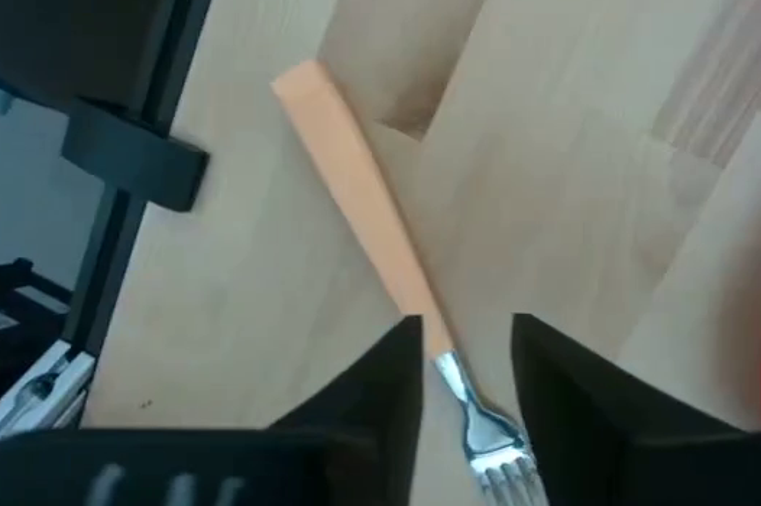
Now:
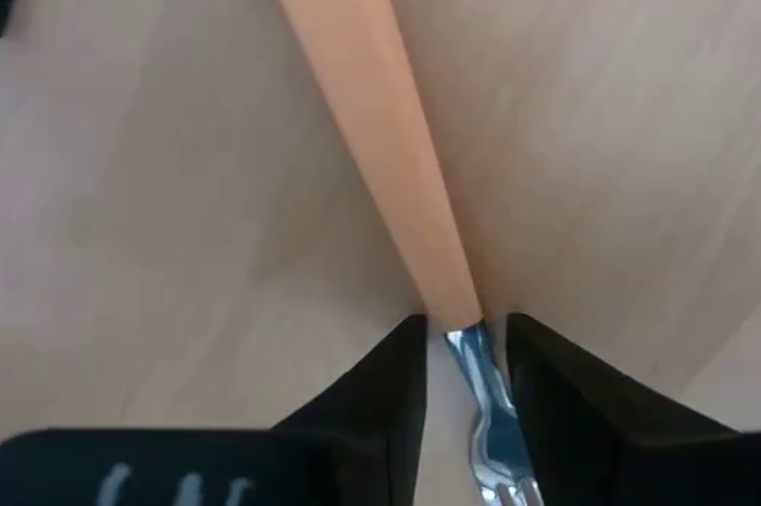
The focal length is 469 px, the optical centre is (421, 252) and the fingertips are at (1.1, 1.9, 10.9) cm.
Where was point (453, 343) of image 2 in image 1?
[436, 364]
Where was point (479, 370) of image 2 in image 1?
[462, 384]
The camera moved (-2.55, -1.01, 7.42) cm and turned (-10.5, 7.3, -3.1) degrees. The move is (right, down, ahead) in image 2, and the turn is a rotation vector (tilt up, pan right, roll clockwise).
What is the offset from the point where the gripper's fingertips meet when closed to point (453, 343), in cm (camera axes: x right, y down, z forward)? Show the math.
Same point in image 1: (436, 364)
Lens distortion: small
Without the rotation = (436, 364) rotated by (10.5, -7.3, 3.1) degrees = (373, 275)
Disparity in x = 373 - 453 = -80 px
Pixels from centre = 373 - 421 = -48 px
Depth = (focal length * move right - pixels from centre * move ahead) / disparity = (469 * (-2.55) - (-48) * 7.42) / (-80) = (-1195.95 - (-356.16)) / (-80) = -839.79 / (-80) = 10.5 cm
Right of the camera = (x - centre x) * depth / focal length = (453 - 421) * 10.5 / 469 = 0.7 cm
Down from the camera = (y - centre y) * depth / focal length = (343 - 252) * 10.5 / 469 = 2.0 cm
Offset = (right, down, depth) - fingertips = (0.7, 2.0, 10.5) - (1.1, 1.9, 10.9) = (-0.4, 0.1, -0.4) cm
Would closing now pinch that exact spot? yes
